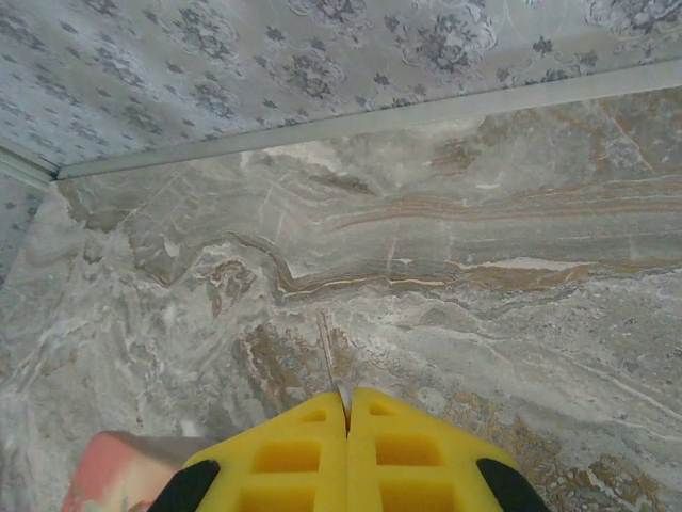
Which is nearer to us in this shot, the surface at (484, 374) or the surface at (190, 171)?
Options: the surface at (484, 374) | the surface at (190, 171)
the surface at (484, 374)

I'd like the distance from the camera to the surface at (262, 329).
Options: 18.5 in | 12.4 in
12.4 in

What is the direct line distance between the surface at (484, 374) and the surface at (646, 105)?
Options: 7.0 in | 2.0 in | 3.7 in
7.0 in

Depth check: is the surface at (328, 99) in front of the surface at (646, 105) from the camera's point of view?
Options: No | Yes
No

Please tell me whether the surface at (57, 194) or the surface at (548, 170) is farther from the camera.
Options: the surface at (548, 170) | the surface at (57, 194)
the surface at (57, 194)

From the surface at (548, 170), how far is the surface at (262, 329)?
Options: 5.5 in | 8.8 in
8.8 in

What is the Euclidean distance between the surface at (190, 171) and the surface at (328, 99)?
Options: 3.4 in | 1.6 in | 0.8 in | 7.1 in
7.1 in

